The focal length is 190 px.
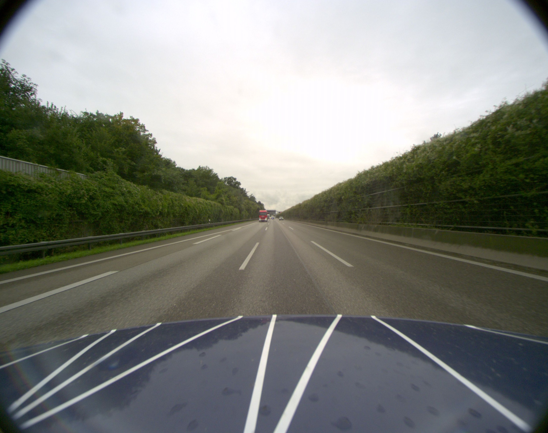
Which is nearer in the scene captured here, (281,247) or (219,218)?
(281,247)

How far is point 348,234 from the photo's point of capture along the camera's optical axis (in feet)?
53.4

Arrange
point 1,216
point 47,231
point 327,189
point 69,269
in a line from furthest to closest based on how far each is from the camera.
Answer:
1. point 327,189
2. point 47,231
3. point 1,216
4. point 69,269

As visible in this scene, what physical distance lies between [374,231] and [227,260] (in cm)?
963

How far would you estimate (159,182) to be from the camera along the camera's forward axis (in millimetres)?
18537

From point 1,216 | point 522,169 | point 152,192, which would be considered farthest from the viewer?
point 152,192

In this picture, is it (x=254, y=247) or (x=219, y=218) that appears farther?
(x=219, y=218)

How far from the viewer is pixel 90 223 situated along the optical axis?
11.6 m

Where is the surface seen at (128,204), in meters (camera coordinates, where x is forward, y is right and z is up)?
(13.80, -10.55, 1.01)

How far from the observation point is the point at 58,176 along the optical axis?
1013 centimetres

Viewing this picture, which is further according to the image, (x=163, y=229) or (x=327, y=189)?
(x=327, y=189)

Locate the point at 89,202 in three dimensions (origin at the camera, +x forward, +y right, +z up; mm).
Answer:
(11286, -10890, 951)

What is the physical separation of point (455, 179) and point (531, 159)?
1.97m

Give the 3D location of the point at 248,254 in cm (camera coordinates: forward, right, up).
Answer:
(868, -117, -163)

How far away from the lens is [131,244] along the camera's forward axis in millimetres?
12508

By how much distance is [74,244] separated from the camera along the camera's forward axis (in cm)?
890

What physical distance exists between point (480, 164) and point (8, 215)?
17610 mm

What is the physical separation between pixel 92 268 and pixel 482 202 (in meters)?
14.0

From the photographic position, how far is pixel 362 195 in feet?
51.2

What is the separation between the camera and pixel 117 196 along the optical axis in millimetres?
13019

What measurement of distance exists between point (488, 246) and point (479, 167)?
2.80 meters

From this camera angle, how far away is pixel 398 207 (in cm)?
1101

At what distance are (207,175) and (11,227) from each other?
5581 centimetres
